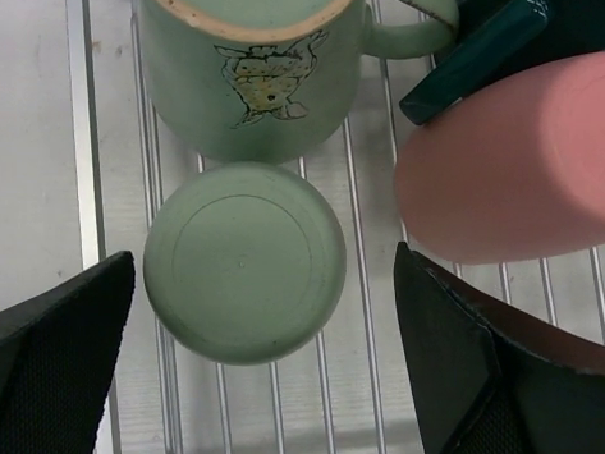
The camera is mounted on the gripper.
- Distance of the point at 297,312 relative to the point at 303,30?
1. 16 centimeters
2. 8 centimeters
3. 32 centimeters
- 2.
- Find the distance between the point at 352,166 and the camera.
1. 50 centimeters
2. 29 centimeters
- 2.
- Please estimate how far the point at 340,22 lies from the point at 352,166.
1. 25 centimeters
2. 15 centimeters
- 2.
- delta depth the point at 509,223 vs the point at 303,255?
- 4 centimeters.
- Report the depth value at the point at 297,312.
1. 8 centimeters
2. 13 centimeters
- 2.
